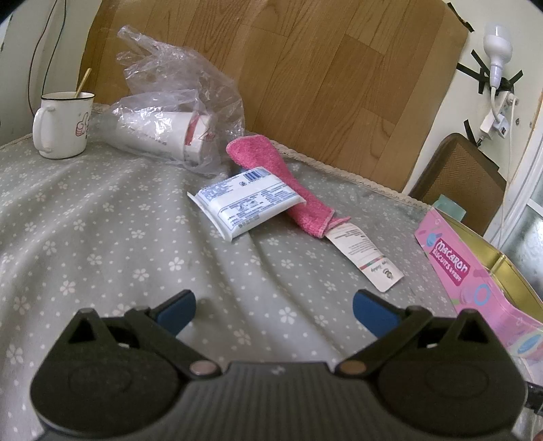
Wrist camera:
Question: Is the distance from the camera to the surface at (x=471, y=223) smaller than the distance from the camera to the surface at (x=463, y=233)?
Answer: no

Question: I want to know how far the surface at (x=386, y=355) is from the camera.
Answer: Approximately 6.4 cm.

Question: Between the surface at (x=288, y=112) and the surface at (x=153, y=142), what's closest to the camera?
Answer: the surface at (x=153, y=142)

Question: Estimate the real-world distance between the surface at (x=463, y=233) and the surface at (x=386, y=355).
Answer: Straight line: 54.2 cm.

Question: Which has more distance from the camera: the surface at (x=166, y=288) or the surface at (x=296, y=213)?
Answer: The surface at (x=296, y=213) is more distant.

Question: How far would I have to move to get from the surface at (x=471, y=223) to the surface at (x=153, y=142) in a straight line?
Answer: About 75.9 cm, straight-line.

